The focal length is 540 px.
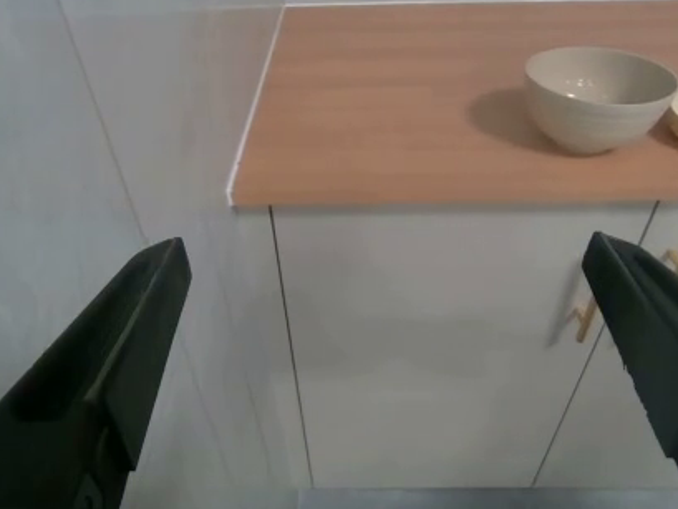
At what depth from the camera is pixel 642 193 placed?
48.5 cm

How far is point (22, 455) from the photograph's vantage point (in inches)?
2.76

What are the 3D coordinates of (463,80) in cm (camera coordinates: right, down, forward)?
(15.4, -21.6, 67.1)

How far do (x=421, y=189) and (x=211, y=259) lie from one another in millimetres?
193

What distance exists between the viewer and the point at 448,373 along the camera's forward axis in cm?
68.7

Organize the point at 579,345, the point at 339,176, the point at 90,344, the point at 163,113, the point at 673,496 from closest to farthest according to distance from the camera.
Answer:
1. the point at 90,344
2. the point at 163,113
3. the point at 339,176
4. the point at 579,345
5. the point at 673,496

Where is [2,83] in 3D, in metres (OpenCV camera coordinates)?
(-0.113, -0.057, 0.183)

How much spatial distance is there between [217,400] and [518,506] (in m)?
0.78

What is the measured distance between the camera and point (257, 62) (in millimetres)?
629

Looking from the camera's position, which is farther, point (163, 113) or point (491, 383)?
point (491, 383)

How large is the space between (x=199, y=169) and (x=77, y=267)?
18.6cm

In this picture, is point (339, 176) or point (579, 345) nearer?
point (339, 176)

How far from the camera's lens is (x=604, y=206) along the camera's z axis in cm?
51.4

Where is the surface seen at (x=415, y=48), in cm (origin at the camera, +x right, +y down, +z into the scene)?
(10.6, -28.5, 75.3)

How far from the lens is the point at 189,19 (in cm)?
38.5

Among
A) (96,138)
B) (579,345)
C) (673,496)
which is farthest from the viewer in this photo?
(673,496)

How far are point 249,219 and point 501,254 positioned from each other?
25.7 cm

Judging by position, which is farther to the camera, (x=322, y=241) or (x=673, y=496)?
(x=673, y=496)

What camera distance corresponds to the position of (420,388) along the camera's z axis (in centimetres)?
70.7

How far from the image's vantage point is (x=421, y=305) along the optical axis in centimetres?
60.0

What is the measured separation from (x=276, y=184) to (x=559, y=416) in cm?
55.9

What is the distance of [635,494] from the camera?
974mm

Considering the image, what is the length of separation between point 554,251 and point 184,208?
37.5 centimetres
